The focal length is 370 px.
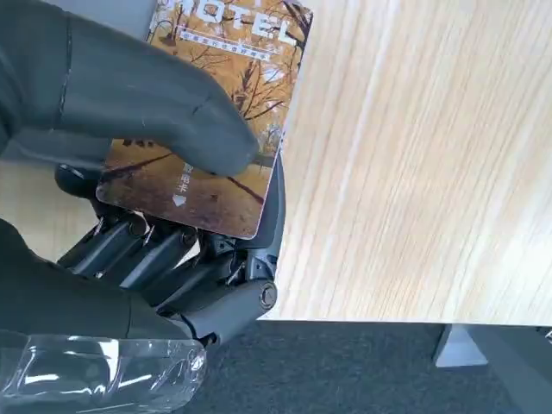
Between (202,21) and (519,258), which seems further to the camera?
(519,258)

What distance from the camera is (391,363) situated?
53.73 inches

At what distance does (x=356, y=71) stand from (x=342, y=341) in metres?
1.196

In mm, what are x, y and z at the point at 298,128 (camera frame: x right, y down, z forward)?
(11, -40, 190)

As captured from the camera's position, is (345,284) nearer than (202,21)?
No

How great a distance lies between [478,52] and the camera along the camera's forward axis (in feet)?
0.692

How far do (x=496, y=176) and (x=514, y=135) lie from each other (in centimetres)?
2.6

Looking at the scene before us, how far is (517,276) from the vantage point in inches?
11.18

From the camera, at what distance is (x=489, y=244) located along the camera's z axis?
263 mm

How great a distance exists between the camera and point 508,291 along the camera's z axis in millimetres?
286

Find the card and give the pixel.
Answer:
(259, 88)

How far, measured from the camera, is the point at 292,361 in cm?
121.0

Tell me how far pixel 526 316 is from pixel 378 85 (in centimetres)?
23.1

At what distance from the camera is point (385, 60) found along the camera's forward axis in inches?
7.64

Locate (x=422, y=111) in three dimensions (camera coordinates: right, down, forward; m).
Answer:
(0.079, -0.052, 0.211)

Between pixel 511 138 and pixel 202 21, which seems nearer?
pixel 202 21

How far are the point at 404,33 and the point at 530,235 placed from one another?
177mm

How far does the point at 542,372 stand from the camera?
1145 mm
